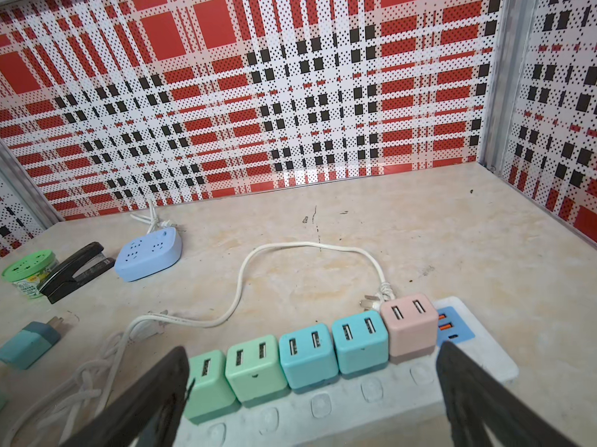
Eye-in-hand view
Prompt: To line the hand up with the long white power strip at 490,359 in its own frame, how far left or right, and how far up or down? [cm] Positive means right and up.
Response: [14.7, -9.9]

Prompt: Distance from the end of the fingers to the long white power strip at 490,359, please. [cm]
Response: 19.0

